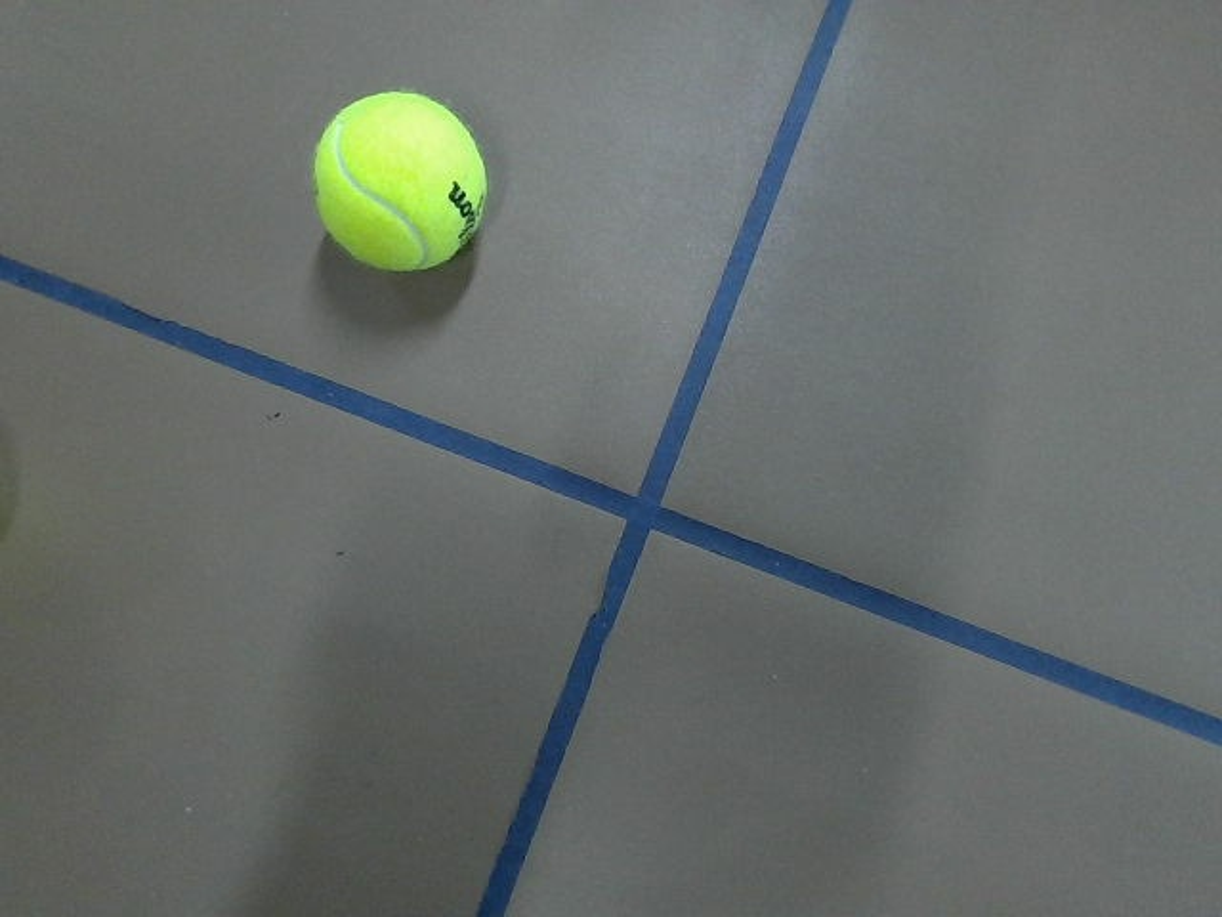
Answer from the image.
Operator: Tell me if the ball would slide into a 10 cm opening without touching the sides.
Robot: yes
